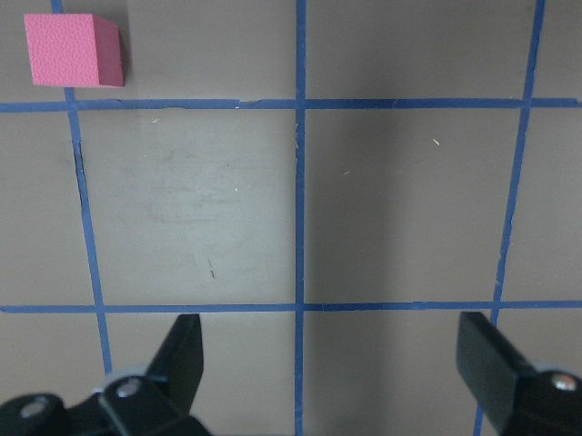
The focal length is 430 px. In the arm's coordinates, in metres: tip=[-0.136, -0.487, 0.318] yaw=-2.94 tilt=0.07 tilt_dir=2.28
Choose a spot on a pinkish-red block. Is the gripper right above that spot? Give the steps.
Pinkish-red block: pixel (74, 47)
Spot straight below the gripper: (305, 175)
Offset right in the picture ≈ -0.203 m
Offset up in the picture ≈ 0.128 m
Picture right, in the arm's axes = (cos(yaw), sin(yaw)) = (cos(-2.94), sin(-2.94)) = (-0.980, -0.200)
Picture up, in the arm's axes = (-sin(yaw), cos(yaw)) = (0.200, -0.980)
Move = offset right · picture right + offset up · picture up = -0.203 · (-0.980, -0.200) + 0.128 · (0.200, -0.980) = (0.225, -0.085) m
Goal = tip + move = (-0.136, -0.487) + (0.225, -0.085) = (0.089, -0.572) m
Distance to move = √(0.225² + (-0.085)²) = 0.241 m
Lined up (within 0.02 m)? 0.241 ≥ 0.02, so no
